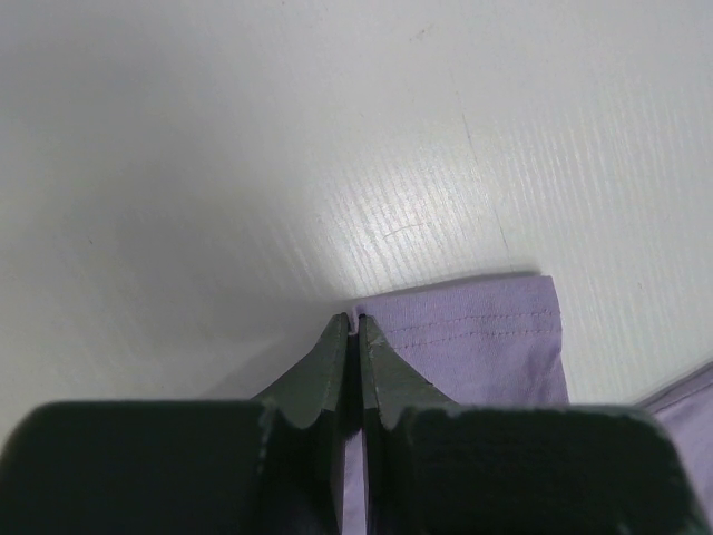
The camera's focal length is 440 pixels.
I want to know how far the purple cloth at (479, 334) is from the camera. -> Looking through the camera, the purple cloth at (479, 334) is about 15.8 cm away.
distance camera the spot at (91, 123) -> The spot at (91, 123) sits 13.1 cm from the camera.
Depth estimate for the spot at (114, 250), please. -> Along the camera's viewing axis, the spot at (114, 250) is 13.9 cm out.
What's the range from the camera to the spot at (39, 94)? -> The camera sees the spot at (39, 94) at a depth of 12.7 cm.
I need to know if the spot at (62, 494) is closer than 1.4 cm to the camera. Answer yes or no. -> no
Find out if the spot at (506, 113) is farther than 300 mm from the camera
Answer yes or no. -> no
